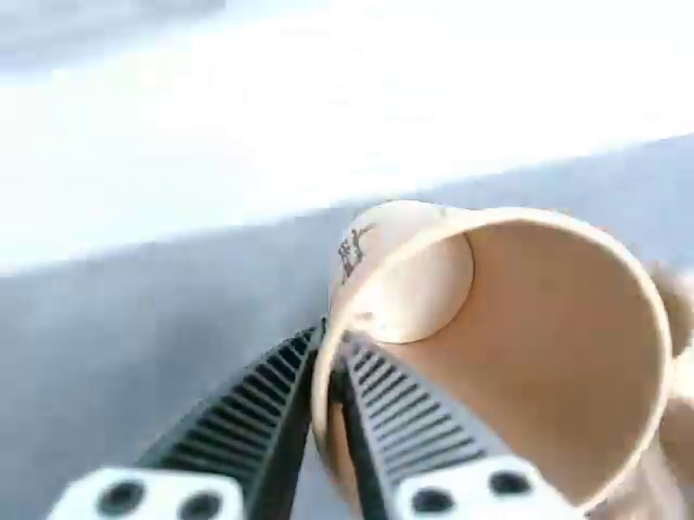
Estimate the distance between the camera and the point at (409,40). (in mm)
381 millimeters
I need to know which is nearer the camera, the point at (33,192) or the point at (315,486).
the point at (315,486)
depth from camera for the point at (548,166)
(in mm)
472 millimeters
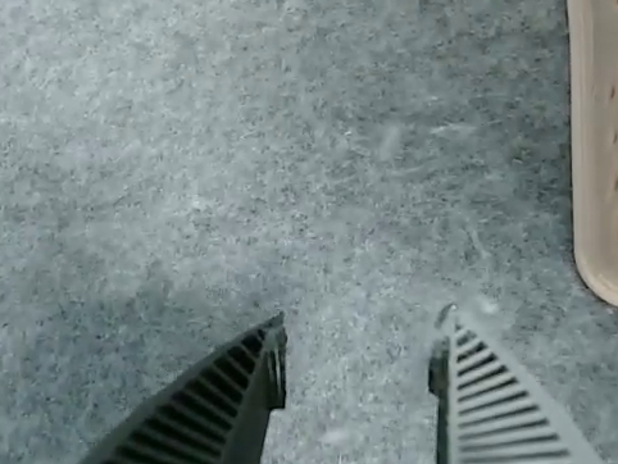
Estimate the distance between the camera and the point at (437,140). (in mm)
221 millimeters
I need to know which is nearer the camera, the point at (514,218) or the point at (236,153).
the point at (514,218)
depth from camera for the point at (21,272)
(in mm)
233 millimeters
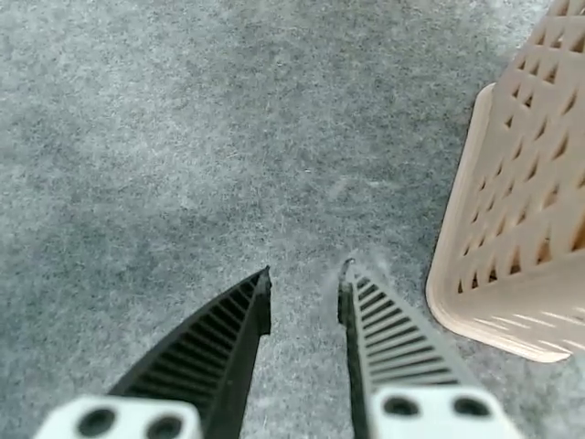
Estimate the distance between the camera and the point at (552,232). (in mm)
109 millimeters
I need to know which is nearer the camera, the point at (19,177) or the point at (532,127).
the point at (532,127)
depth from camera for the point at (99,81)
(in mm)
237 millimeters
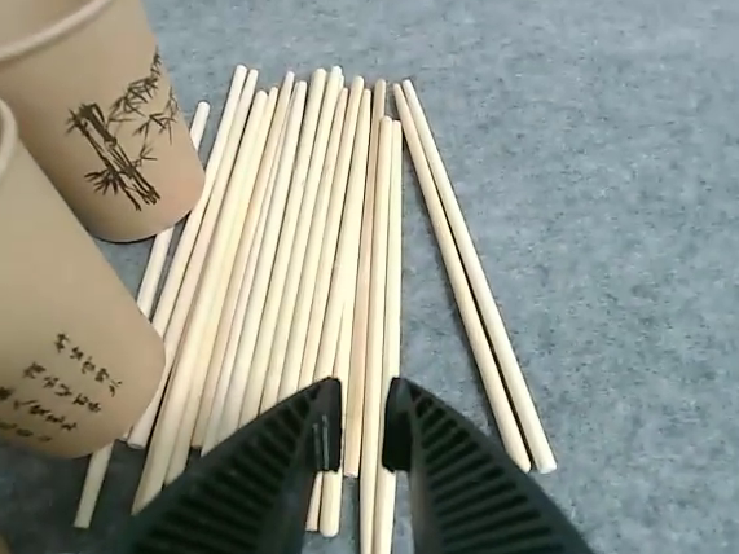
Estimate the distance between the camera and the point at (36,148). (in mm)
187 millimeters
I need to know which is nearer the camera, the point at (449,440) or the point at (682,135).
the point at (449,440)
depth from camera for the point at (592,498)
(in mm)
171 millimeters
